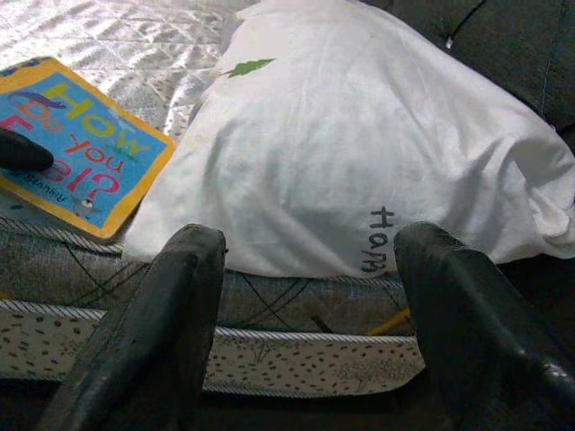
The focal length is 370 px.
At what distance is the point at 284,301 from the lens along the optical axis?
13.48 inches

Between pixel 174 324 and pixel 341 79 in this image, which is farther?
pixel 341 79

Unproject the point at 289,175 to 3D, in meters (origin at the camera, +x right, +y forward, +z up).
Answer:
(0.001, 0.291, 0.028)

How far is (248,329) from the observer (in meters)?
0.353

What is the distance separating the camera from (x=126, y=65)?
55.5cm

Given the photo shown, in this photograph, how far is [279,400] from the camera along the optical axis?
1.587 feet

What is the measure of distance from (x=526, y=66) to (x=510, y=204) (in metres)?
0.207

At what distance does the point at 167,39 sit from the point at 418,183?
0.595 meters

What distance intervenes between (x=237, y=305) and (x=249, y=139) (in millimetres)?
150

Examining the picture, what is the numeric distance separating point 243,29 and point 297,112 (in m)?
0.238

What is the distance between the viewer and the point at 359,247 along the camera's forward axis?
0.310 meters

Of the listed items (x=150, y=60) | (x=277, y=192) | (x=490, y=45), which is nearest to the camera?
(x=277, y=192)

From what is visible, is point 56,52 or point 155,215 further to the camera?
point 56,52

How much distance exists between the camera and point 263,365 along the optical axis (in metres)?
0.405

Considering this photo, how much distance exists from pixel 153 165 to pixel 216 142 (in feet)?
0.431

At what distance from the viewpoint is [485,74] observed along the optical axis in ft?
1.494

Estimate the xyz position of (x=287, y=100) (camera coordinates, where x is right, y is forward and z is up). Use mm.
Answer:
(-1, 308, 93)

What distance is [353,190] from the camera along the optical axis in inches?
11.44

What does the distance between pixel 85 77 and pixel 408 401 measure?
2.032 ft

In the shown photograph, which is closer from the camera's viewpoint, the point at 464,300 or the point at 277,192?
the point at 464,300

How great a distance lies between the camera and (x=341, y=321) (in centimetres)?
36.7

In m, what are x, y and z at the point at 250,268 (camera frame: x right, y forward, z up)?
(-0.032, 0.309, -0.048)

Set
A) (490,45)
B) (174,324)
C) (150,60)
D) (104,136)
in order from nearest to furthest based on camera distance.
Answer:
(174,324)
(104,136)
(490,45)
(150,60)
